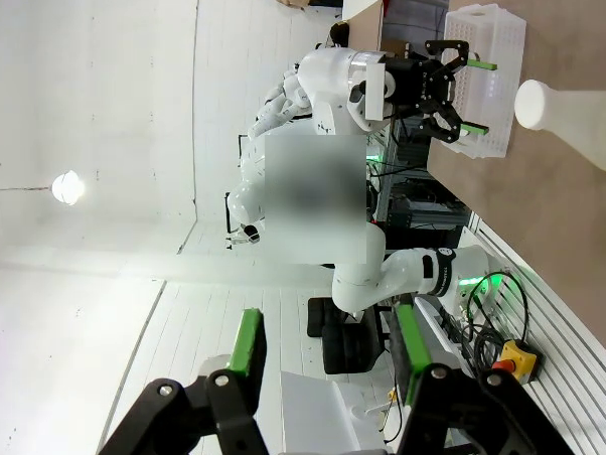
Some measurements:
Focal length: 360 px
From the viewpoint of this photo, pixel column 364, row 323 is 2.803 metres away.
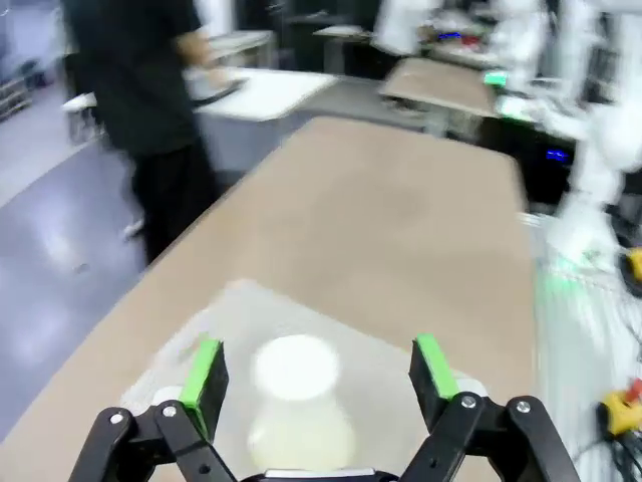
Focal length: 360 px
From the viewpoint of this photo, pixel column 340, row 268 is 0.555 metres away.
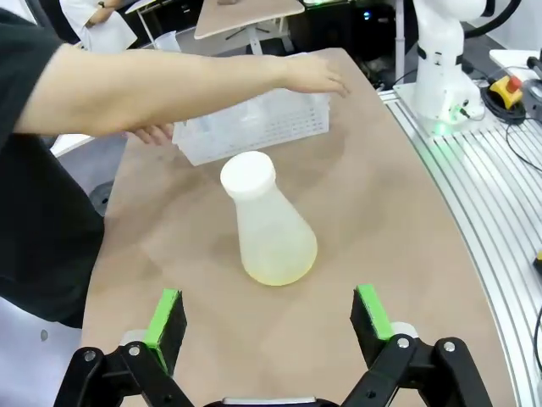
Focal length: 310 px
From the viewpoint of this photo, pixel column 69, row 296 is 0.440 metres away.
